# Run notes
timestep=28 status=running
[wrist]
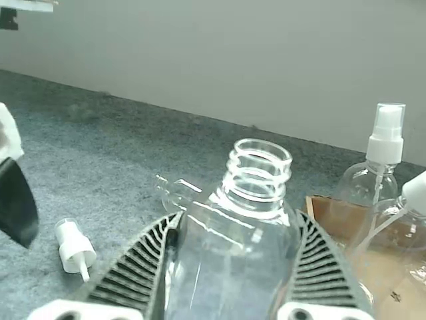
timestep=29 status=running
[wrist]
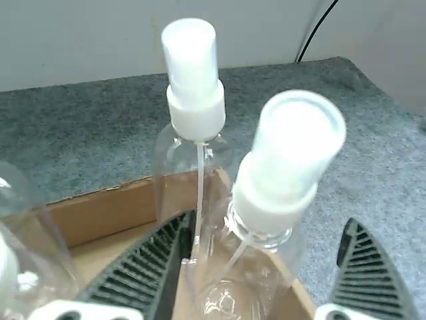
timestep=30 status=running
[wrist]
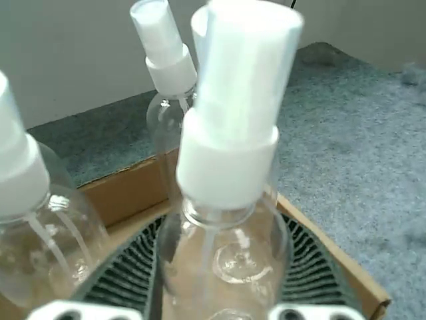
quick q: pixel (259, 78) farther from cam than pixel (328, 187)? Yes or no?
no
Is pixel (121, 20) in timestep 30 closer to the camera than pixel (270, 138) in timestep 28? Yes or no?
yes
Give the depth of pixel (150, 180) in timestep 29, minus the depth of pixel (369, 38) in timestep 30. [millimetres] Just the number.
-337
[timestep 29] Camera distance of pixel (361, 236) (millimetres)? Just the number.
103
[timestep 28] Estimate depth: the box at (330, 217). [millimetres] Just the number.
273
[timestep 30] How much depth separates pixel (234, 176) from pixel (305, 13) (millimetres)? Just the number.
364
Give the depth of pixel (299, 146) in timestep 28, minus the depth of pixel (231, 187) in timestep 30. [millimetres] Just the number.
366
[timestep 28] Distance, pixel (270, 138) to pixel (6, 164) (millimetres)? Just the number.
359
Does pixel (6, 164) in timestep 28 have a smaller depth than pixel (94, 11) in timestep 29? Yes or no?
yes
